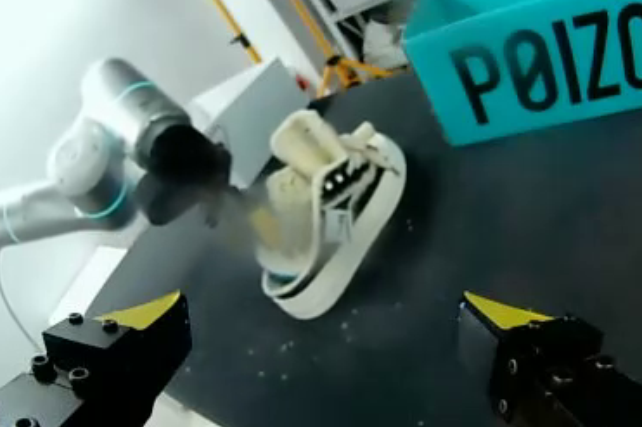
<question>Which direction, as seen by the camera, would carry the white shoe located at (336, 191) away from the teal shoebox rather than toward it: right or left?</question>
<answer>Left.</answer>
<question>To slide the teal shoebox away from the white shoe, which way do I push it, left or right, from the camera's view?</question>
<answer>Right.</answer>
